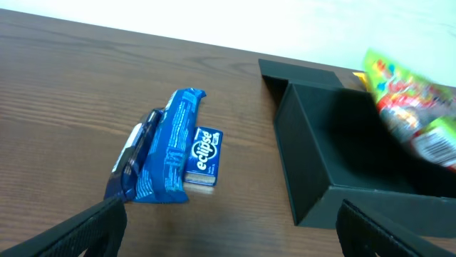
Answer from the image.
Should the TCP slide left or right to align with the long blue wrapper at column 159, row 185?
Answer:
Left.
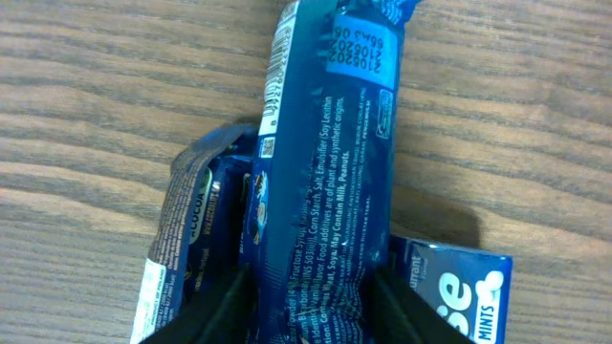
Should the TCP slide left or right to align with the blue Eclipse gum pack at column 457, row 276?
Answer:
Right.
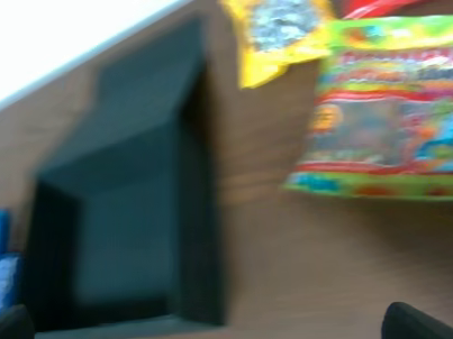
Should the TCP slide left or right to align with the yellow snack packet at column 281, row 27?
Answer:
Right.
